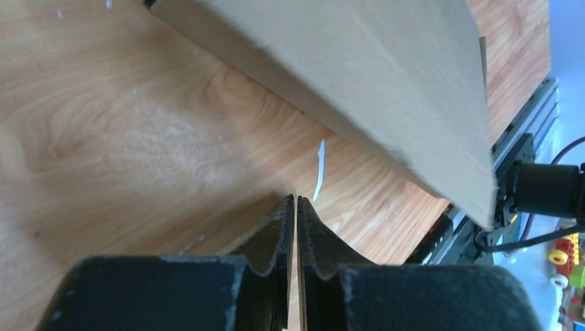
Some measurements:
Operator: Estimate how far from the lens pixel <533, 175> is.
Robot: Around 34.4 centimeters
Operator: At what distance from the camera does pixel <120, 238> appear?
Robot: Around 10.6 centimeters
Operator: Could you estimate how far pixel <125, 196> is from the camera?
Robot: Around 10.6 centimeters
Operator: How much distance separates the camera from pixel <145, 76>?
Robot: Around 10.7 centimeters
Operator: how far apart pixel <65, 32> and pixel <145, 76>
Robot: Around 2.5 centimeters
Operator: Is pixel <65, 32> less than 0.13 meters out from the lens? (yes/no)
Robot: Yes
